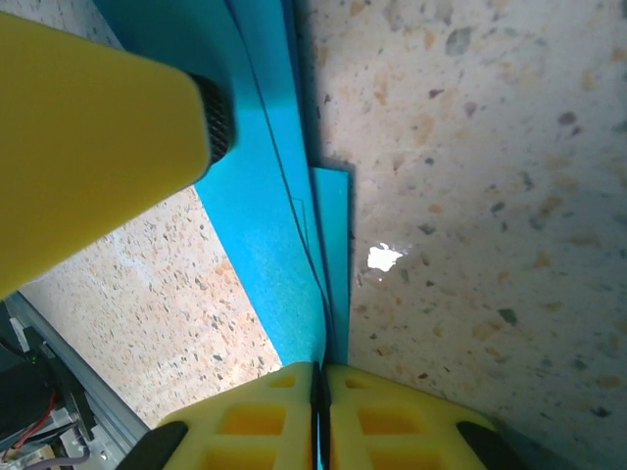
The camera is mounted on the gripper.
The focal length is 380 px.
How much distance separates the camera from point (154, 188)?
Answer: 4.9 centimetres
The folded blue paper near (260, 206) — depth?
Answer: 8.6 centimetres
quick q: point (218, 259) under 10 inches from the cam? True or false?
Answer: True
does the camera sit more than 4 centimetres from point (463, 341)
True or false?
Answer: True
